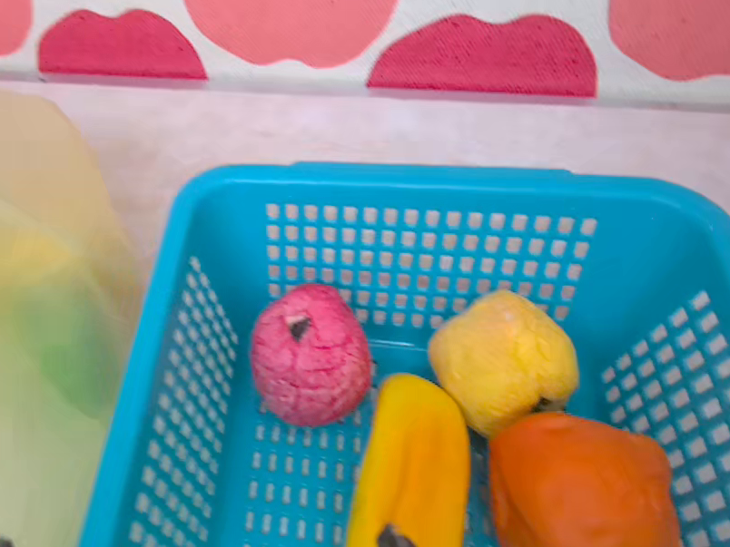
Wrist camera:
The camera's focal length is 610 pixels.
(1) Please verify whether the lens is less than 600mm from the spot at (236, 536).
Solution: Yes
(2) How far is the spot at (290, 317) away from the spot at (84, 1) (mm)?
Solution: Close to 386mm.
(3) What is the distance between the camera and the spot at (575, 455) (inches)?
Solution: I'd estimate 11.8in.
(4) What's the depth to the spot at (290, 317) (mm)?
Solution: Roughly 332mm.
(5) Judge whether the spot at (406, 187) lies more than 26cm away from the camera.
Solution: Yes
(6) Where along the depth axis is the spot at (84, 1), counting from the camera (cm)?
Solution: 51.4cm.
